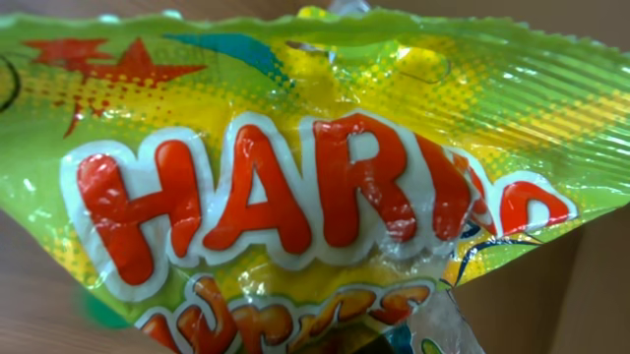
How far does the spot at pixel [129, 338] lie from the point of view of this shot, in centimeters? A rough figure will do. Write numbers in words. Thirty-five centimetres
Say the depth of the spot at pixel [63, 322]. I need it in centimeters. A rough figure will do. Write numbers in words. Thirty-two centimetres
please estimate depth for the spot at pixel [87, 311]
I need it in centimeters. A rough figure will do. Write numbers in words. Thirty-three centimetres
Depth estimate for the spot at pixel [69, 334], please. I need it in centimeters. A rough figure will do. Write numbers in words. Thirty-three centimetres
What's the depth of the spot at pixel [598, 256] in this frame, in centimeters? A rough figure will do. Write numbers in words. Eighty-one centimetres
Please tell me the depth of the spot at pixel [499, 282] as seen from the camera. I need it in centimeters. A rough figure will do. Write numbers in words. Sixty-seven centimetres
